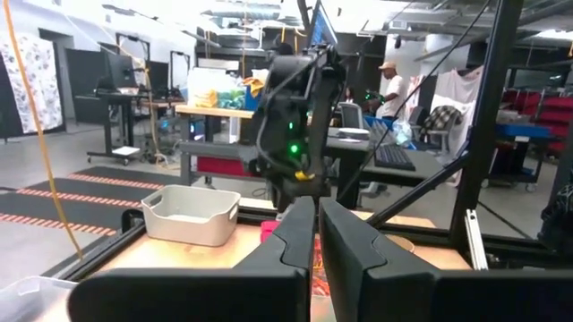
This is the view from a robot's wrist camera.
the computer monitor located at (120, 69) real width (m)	0.338
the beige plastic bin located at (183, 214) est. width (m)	0.199
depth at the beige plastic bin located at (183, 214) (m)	0.742
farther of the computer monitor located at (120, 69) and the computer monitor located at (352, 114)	computer monitor located at (120, 69)
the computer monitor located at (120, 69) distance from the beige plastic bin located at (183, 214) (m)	3.795
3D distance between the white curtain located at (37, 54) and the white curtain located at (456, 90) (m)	6.752
